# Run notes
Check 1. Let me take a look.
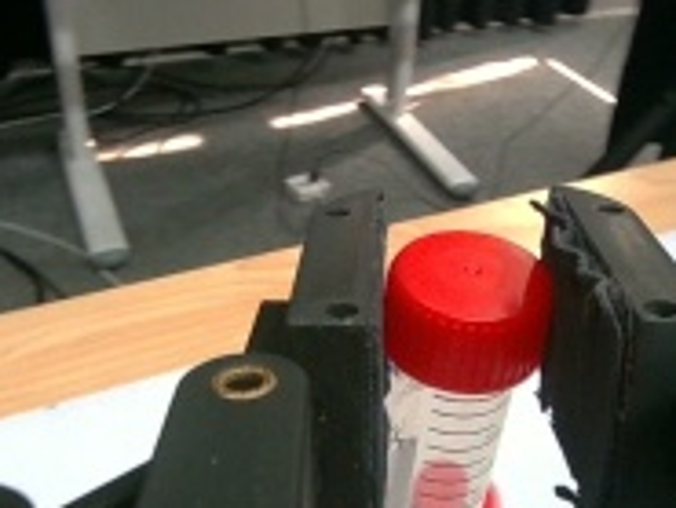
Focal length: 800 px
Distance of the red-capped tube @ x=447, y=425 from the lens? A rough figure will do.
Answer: Approx. 4 inches.
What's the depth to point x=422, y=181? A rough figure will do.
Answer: Approx. 67 inches.
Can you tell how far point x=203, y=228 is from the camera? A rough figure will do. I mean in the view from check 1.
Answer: Approx. 61 inches.
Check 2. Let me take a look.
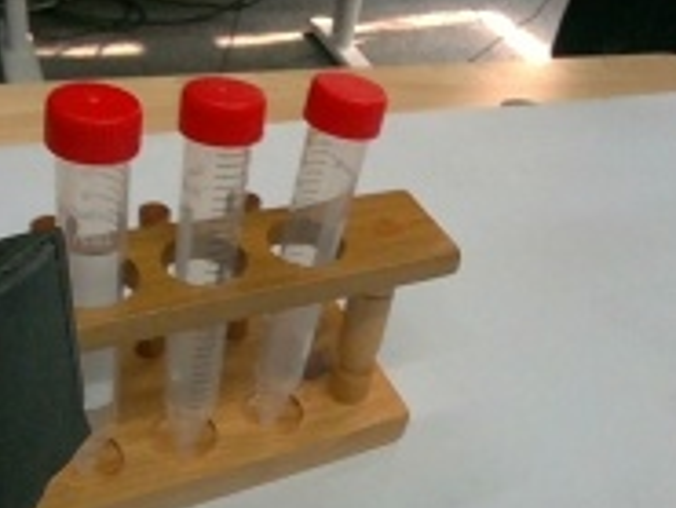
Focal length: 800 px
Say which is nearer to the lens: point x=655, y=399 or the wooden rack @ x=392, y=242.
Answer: The wooden rack @ x=392, y=242.
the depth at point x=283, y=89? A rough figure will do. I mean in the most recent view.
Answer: Approx. 20 inches.
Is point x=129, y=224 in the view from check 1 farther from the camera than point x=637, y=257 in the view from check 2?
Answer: Yes.
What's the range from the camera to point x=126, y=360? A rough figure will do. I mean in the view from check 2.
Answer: Approx. 11 inches.
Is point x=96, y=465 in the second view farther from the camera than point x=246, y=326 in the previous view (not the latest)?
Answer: No.
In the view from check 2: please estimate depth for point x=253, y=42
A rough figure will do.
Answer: Approx. 76 inches.
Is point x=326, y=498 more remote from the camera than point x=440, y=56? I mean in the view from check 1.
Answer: No.
